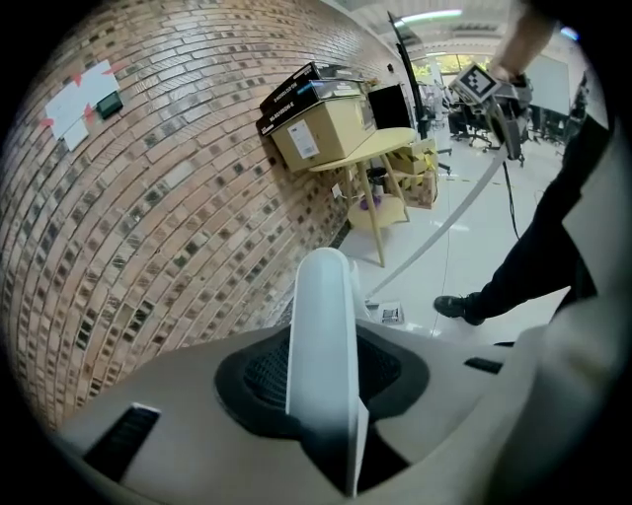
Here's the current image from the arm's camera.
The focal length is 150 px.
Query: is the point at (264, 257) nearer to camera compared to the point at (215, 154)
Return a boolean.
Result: False
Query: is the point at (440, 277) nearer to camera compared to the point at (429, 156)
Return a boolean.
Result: True
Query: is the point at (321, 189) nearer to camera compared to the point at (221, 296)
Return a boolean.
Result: False
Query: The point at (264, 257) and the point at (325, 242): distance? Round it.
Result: A straight line from the point at (264, 257) to the point at (325, 242) would be 20 inches long.
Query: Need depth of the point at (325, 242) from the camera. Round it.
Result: In camera coordinates, the point at (325, 242) has a depth of 44 inches.
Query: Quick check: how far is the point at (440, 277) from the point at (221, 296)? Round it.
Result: A straight line from the point at (440, 277) to the point at (221, 296) would be 46 inches long.
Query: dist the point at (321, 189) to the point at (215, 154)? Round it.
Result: In the real scene, the point at (321, 189) and the point at (215, 154) are separated by 27 inches, point to point.
